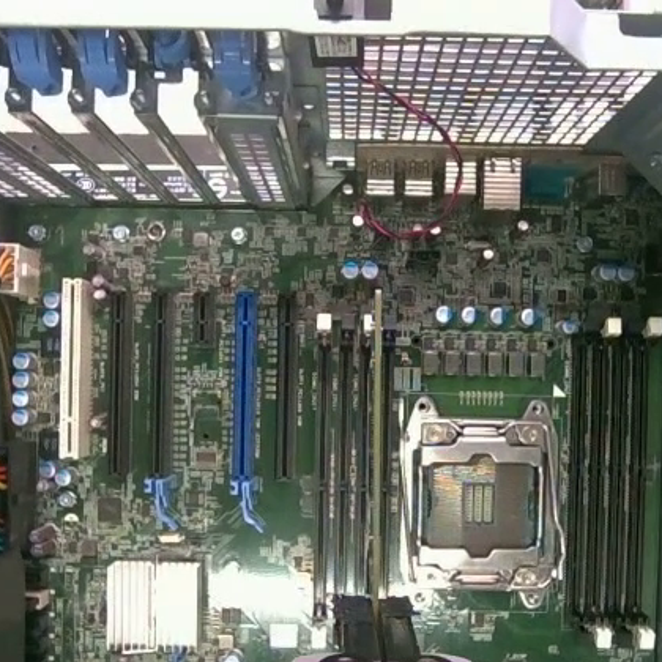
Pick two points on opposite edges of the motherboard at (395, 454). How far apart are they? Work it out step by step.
Physical size ≈ 30.6 cm
Edge pixels: (42, 473), (659, 441)
Size in pixels = √((659 - 42)² + (473 - 441)²) = 618 px
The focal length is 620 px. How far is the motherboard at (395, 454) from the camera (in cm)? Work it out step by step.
Depth = focal length · physical size / size in pixels = 620 · 30.6 / 618 = 30.7 cm
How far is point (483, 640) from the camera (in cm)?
30.9
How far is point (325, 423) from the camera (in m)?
0.307
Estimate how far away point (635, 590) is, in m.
0.305
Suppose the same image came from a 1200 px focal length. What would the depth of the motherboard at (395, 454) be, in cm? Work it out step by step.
Depth = focal length · physical size / size in pixels = 1200 · 30.6 / 618 = 59.4 cm
